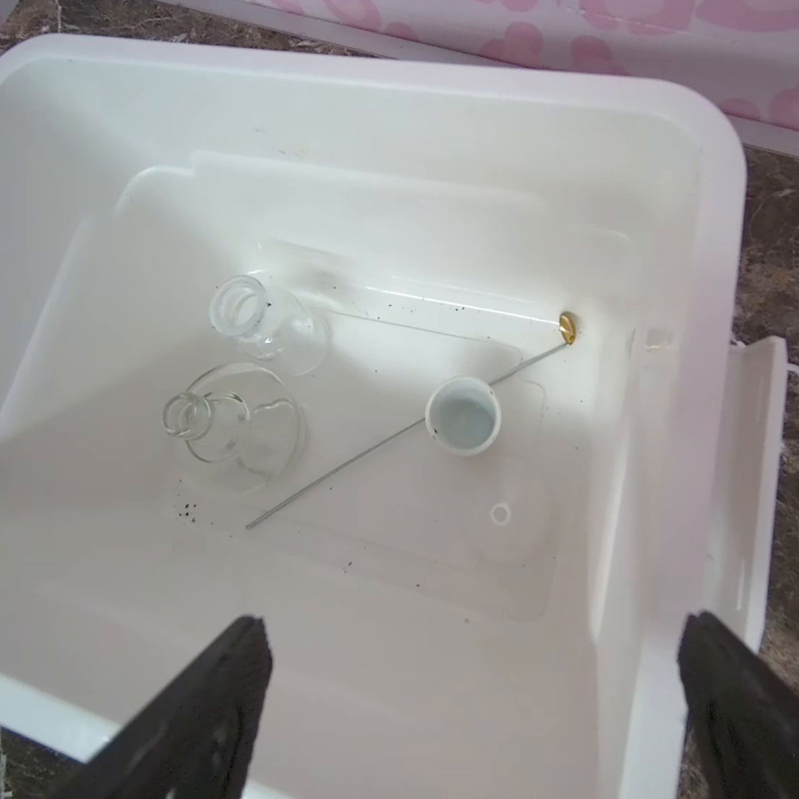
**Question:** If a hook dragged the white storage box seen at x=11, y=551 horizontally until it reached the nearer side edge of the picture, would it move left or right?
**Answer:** left

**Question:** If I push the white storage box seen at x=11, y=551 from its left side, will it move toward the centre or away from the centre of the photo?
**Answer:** toward the centre

